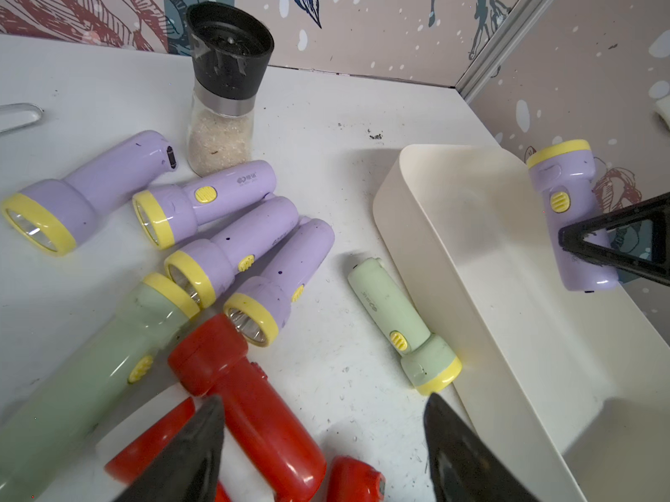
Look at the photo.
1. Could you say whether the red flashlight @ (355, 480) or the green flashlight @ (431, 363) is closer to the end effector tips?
Nearer: the red flashlight
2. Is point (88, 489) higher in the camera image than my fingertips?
No
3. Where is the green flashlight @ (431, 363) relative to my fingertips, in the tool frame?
Right by 0.091 m, then down by 0.100 m, then forward by 0.106 m
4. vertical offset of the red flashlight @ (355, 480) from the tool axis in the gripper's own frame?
Down by 0.122 m
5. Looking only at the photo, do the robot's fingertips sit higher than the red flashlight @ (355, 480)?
Yes
